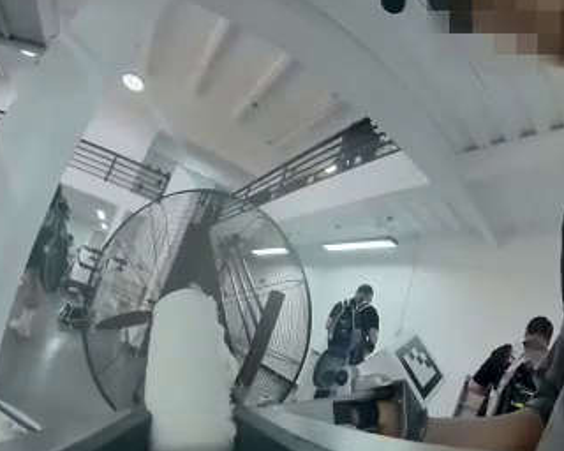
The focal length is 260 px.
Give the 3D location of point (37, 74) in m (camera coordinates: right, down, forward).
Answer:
(-0.777, -0.588, 0.632)

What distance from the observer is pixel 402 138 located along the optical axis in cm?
202.2

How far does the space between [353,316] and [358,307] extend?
0.119 meters

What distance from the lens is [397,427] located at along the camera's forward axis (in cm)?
20.2

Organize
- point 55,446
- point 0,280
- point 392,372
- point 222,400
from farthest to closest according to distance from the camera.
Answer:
point 0,280, point 392,372, point 222,400, point 55,446

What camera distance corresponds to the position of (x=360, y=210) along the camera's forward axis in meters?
3.292

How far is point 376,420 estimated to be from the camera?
20.3 centimetres

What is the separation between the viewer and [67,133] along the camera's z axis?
0.728 metres

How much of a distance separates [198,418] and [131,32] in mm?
1280

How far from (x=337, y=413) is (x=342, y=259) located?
4.261 metres

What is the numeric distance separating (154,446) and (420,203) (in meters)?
3.094

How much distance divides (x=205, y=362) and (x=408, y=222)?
3677mm

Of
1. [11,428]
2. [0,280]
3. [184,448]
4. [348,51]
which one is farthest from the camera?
[348,51]

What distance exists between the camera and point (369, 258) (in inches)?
157.15

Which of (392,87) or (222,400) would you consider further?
(392,87)

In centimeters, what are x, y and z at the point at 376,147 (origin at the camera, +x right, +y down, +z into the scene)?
(119.2, -97.6, 348.6)

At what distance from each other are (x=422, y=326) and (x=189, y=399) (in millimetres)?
3535

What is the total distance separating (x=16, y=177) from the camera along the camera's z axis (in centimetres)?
56.2

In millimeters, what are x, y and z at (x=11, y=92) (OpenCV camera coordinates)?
(-5326, -3275, 3598)

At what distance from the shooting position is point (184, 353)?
0.324 ft

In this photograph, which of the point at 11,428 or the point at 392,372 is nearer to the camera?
the point at 392,372

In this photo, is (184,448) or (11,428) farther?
(11,428)

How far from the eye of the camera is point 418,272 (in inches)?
132.10
